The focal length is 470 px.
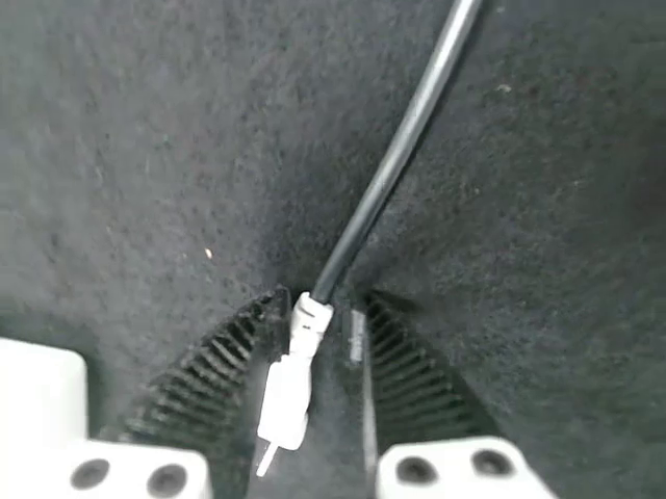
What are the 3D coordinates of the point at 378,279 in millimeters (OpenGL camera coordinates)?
(12, -9, -113)

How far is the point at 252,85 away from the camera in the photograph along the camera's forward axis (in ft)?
0.32

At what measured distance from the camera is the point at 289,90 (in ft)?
0.32

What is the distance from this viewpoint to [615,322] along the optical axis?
110 millimetres

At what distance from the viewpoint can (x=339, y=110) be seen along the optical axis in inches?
3.82

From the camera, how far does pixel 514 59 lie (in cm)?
9.0

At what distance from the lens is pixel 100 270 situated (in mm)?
120

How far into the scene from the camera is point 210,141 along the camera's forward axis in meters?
0.10

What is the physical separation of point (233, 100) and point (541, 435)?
0.12 meters

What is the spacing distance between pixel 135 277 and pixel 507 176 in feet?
0.30

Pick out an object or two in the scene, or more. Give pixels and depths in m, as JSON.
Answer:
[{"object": "white two-prong plug", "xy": [286, 391], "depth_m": 0.127}, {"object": "dark tabletop", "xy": [126, 156], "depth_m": 0.106}]

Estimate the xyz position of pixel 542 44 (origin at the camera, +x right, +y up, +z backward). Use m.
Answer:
(0.040, 0.037, -0.088)

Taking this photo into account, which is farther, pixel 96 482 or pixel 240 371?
pixel 240 371

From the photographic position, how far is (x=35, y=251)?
0.394 ft

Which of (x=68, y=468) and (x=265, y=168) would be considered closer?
(x=68, y=468)

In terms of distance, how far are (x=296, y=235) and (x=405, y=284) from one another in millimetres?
29

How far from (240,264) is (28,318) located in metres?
0.07
